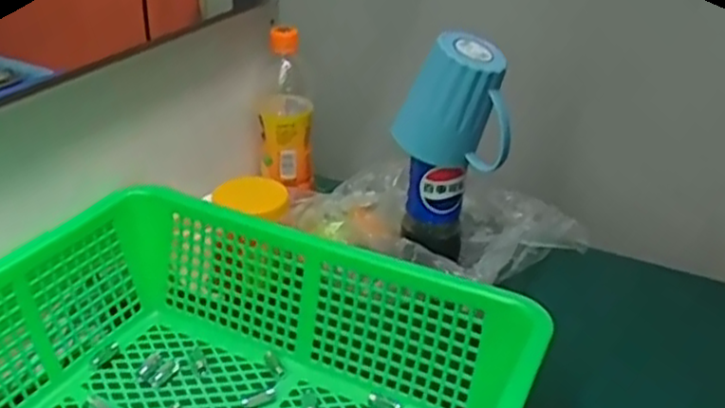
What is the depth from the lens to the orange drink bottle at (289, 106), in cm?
82.6
